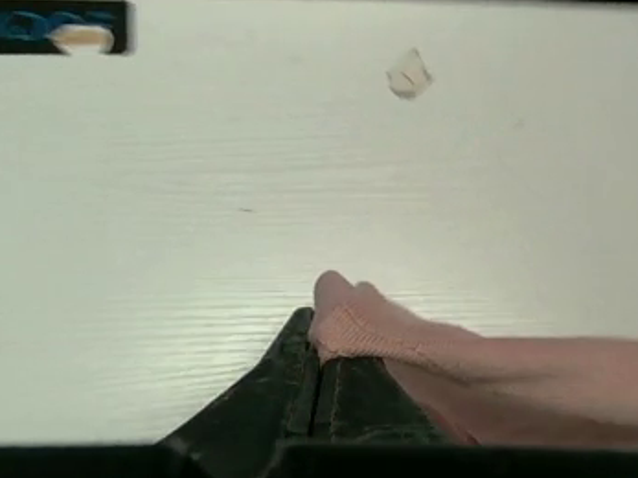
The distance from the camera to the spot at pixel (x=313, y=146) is 39.2 centimeters.
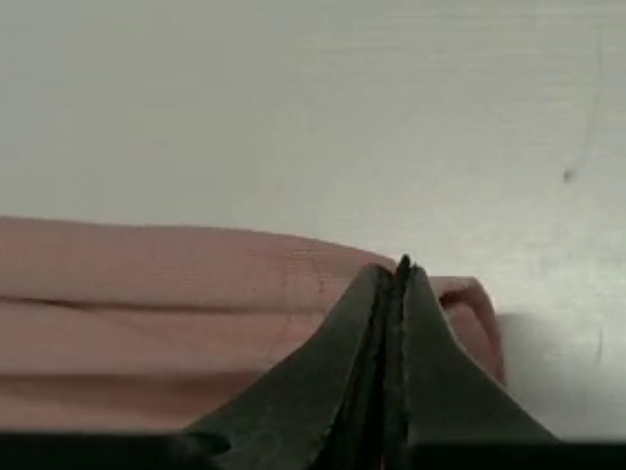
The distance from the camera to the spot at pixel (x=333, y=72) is 31.7 centimeters.
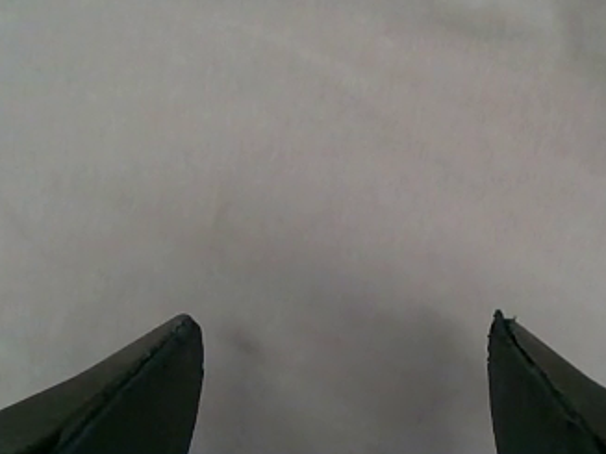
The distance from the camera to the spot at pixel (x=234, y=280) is 18.9 centimeters.
